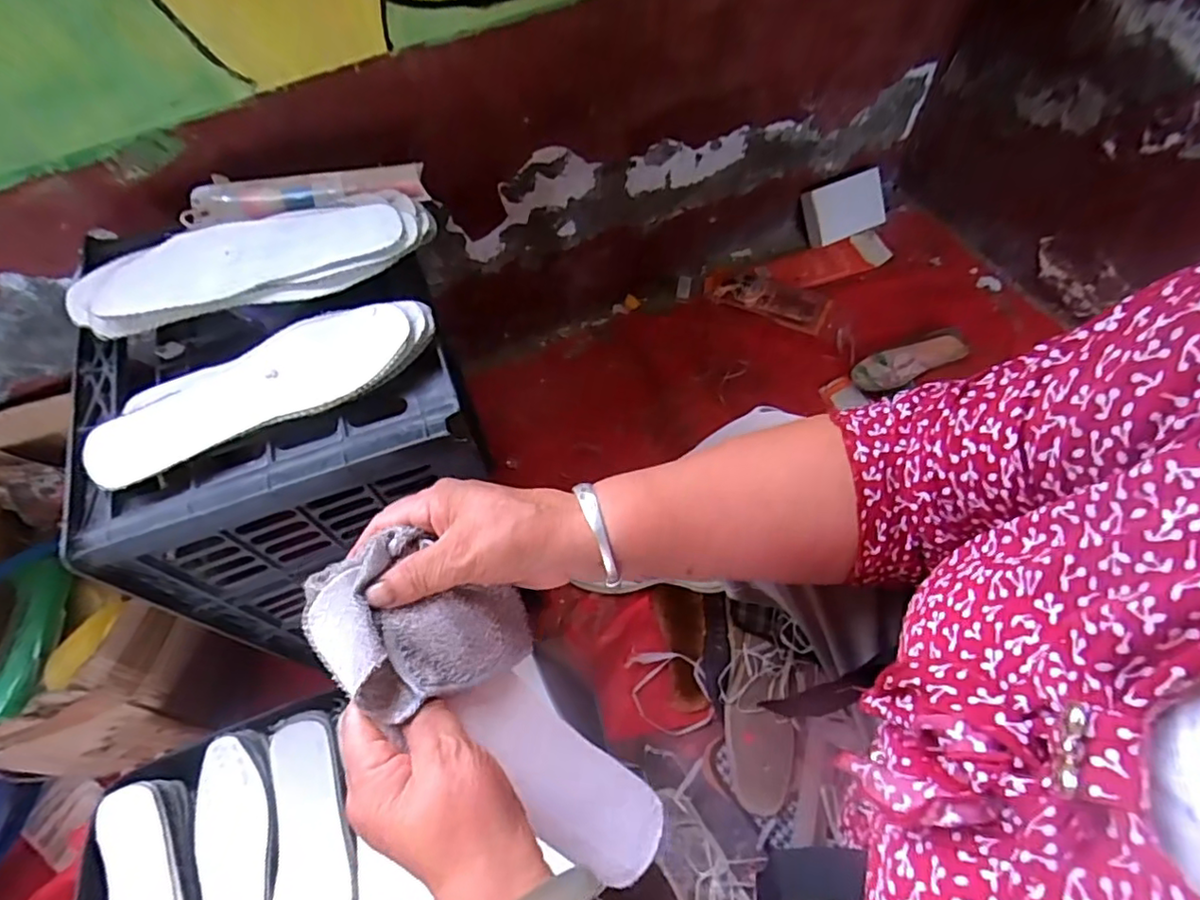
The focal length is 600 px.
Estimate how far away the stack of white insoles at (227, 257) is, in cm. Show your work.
Endpoints: (66, 303), (434, 227)
Actual size ≈ 30.0 cm
Apparent size = √((434 − 66)² + (303 − 227)²) = 376 px
Depth = focal length × actual size ÷ apparent size = 600 × 30.0 ÷ 376 = 47.9 cm
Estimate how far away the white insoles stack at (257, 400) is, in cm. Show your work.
Endpoints: (80, 457), (432, 315)
Actual size ≈ 28.4 cm
Apparent size = √((432 − 80)² + (457 − 315)²) = 380 px
Depth = focal length × actual size ÷ apparent size = 600 × 28.4 ÷ 380 = 44.8 cm
